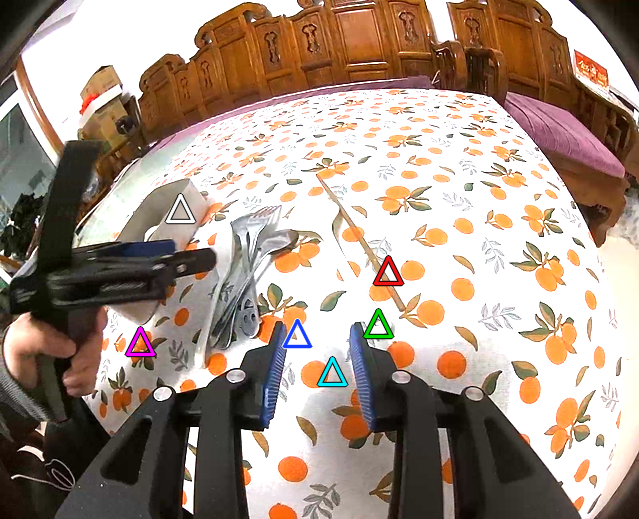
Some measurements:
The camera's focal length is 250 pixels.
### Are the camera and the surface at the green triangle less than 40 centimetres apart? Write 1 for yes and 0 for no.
1

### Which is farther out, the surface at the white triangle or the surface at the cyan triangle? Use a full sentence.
The farther one is the surface at the white triangle.

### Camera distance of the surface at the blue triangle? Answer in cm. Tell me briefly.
It's roughly 18.9 centimetres from the lens.

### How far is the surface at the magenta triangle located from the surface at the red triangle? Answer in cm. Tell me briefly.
About 28.2 centimetres, straight-line.

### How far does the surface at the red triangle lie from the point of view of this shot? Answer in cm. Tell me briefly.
Maybe 20.0 centimetres.

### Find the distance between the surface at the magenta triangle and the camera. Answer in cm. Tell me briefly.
Close to 22.6 centimetres.

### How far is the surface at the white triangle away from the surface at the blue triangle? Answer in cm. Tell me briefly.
It comes to 22.7 centimetres.

